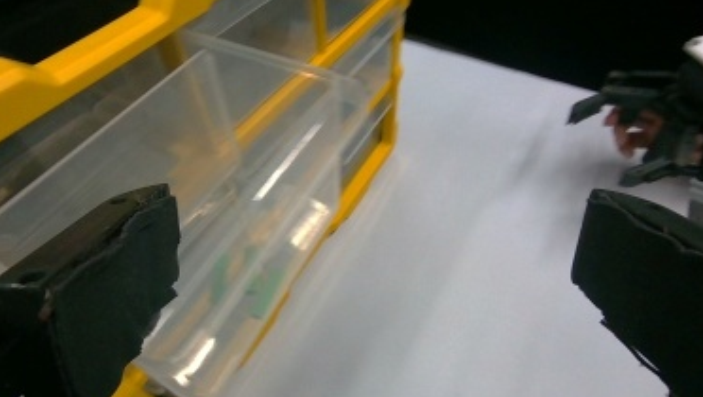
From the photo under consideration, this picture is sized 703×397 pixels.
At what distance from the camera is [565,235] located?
462 mm

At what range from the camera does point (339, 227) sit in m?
0.466

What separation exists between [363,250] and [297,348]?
124 millimetres

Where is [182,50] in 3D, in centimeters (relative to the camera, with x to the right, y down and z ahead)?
(-8.1, -7.1, 19.0)

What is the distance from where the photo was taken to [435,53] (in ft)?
2.259

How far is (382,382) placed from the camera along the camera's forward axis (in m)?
0.364

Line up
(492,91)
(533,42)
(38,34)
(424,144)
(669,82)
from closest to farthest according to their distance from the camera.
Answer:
1. (38,34)
2. (669,82)
3. (424,144)
4. (492,91)
5. (533,42)

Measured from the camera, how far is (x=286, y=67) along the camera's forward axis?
0.168 meters

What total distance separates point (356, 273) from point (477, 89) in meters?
0.364

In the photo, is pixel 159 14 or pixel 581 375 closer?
pixel 159 14

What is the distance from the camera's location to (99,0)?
7.08 inches

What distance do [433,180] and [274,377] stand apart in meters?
0.288

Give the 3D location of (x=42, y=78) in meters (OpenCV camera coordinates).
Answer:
(-0.108, -0.042, 0.138)

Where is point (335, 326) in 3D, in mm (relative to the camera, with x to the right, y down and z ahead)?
(-16, 122, 395)

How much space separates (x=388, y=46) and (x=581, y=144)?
315mm

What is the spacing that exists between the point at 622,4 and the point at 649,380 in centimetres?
92.3

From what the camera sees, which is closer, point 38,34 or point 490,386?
point 38,34

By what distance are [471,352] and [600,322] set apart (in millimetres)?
130

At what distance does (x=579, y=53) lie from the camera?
1.090 m

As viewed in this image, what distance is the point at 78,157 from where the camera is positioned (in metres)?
0.142

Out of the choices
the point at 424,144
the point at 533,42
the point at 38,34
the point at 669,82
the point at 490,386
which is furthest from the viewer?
the point at 533,42

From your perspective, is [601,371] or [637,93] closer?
[601,371]

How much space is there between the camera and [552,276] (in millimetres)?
430
